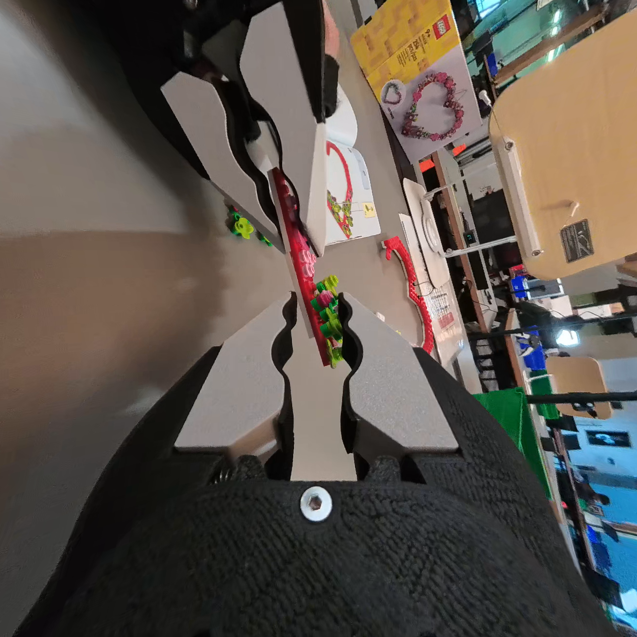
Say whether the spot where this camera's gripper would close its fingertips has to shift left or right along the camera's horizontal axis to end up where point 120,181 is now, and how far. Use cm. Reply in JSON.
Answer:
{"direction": "left", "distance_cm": 10.6}

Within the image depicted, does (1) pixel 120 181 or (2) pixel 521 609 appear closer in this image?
(2) pixel 521 609

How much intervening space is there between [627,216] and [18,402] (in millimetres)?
748

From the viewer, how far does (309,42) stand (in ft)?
0.35

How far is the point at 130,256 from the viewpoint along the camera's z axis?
0.14 metres

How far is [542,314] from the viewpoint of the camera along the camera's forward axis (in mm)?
3033

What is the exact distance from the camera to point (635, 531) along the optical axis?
434.0cm

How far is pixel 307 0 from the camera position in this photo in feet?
0.33

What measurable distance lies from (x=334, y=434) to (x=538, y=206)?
1.730 ft

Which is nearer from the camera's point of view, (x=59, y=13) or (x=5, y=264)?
(x=5, y=264)

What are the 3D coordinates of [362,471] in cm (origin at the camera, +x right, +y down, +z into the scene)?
(3.9, 13.6, 23.8)

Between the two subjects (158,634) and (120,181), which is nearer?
(158,634)

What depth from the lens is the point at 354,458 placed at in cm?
24.5

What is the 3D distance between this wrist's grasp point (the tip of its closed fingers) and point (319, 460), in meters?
0.14

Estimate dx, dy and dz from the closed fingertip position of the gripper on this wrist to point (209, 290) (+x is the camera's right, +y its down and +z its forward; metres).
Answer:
(-0.069, -0.004, 0.017)

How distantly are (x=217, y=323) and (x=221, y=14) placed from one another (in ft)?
0.47

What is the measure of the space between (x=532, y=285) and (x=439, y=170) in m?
2.36

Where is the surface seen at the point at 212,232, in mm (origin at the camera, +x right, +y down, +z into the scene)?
(-71, -58, 180)

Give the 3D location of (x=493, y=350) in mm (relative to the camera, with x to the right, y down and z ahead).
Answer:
(1141, 207, 1746)

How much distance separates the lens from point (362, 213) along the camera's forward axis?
1.161 ft

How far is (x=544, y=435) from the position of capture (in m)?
1.87

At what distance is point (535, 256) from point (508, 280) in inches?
150.34

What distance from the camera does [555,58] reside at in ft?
1.25

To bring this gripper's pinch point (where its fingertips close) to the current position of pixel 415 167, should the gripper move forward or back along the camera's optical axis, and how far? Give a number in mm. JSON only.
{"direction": "forward", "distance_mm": 468}

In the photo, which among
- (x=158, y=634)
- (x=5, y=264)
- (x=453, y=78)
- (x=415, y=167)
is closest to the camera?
(x=158, y=634)

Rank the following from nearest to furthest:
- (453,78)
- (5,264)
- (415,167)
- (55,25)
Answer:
(5,264) < (55,25) < (453,78) < (415,167)
